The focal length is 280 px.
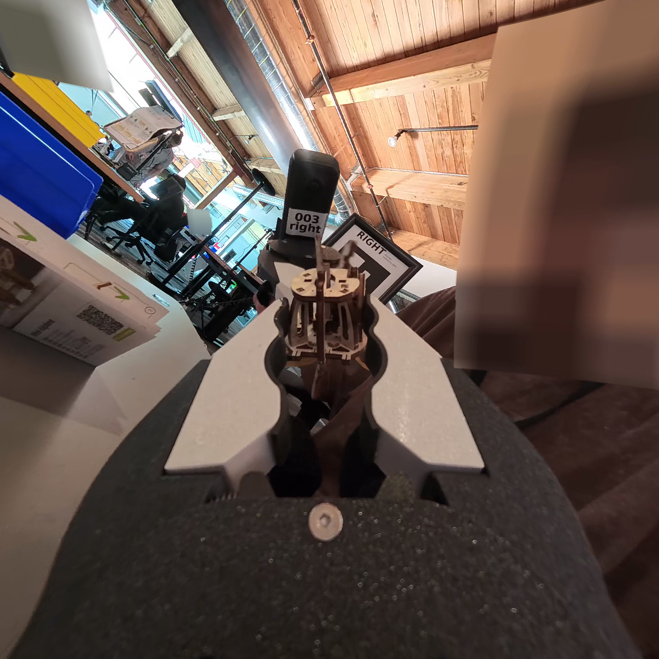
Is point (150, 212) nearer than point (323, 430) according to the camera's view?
No

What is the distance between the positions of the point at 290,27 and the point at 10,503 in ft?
15.299

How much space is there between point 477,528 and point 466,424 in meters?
0.027

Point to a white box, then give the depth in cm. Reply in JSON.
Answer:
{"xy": [71, 303], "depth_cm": 16.4}

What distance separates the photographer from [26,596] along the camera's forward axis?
0.095 meters

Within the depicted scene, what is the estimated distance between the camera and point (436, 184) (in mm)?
3421

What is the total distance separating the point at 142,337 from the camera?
0.607ft

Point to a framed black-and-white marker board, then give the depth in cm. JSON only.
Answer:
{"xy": [381, 264], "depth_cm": 73.5}

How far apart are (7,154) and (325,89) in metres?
4.187

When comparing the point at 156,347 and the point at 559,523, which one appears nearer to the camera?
the point at 559,523

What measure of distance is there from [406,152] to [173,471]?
4350 mm

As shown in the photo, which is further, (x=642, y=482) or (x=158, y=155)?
(x=158, y=155)

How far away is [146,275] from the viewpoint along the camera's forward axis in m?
3.236

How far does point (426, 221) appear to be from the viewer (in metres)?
4.373

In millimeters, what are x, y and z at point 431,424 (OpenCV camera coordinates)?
(27, 25, 72)

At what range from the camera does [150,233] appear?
3.584 m

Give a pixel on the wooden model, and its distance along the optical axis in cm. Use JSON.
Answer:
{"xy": [324, 313], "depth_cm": 13.0}

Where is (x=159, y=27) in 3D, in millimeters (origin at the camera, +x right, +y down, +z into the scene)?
(-3048, -5428, 4966)

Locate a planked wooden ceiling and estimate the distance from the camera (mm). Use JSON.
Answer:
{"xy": [410, 71], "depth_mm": 2461}

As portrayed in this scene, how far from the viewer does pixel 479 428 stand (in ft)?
0.233

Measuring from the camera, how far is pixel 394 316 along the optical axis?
117 millimetres
